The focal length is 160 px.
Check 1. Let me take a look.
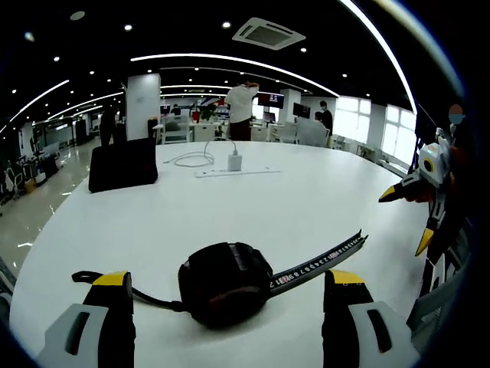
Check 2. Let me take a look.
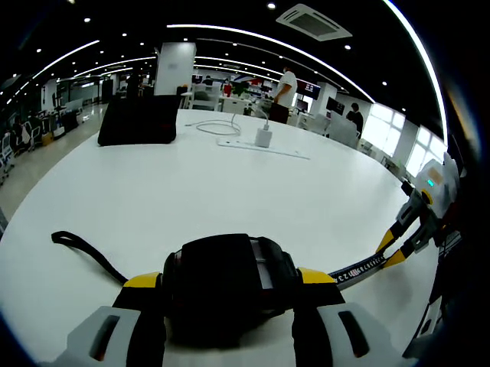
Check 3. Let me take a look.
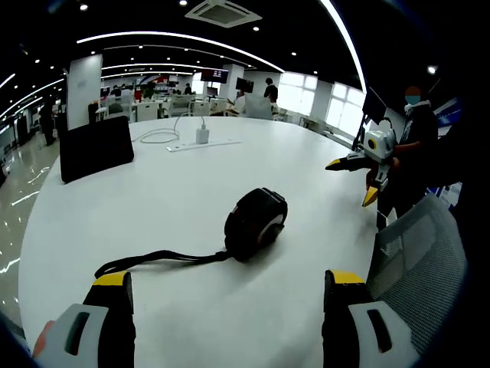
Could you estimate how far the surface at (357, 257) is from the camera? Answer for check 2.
0.18 m.
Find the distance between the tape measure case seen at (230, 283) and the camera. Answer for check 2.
0.06 m.
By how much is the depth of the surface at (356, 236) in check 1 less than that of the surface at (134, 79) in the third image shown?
4.34 m.
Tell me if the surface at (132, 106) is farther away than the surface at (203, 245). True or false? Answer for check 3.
True.
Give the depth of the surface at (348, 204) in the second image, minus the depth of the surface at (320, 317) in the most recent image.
0.15 m.
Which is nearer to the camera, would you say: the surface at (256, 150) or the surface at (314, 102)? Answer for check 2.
The surface at (256, 150).
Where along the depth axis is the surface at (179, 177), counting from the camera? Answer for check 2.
0.26 m.
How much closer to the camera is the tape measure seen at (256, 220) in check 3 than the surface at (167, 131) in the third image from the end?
2.57 m.
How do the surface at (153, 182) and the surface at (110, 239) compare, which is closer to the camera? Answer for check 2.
The surface at (110, 239).
